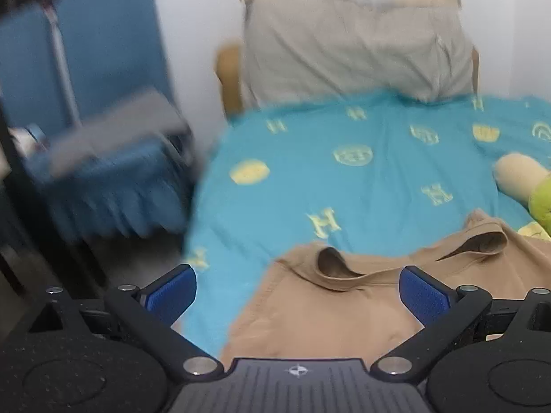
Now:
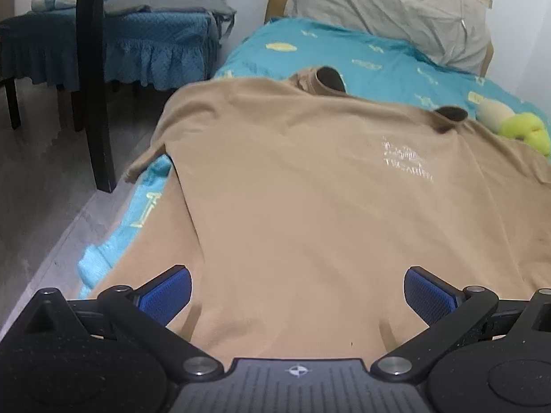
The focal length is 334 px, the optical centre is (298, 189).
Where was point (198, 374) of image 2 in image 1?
on the gripper
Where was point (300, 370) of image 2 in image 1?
on the gripper
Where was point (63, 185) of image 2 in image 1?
hidden
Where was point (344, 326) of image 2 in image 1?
out of view
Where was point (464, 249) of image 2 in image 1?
out of view
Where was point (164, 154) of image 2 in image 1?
out of view
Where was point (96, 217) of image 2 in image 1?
hidden
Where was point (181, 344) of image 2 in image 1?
on the gripper
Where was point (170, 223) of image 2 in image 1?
out of view
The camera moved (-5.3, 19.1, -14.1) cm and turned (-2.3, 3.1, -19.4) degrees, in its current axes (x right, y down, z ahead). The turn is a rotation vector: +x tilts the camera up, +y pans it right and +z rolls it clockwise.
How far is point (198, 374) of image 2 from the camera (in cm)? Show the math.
In image 1: it moves with the camera, so can't triangulate
Depth by eye ≈ 5.7 cm
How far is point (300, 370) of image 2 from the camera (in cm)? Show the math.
In image 1: it moves with the camera, so can't triangulate
Depth by eye ≈ 5.8 cm
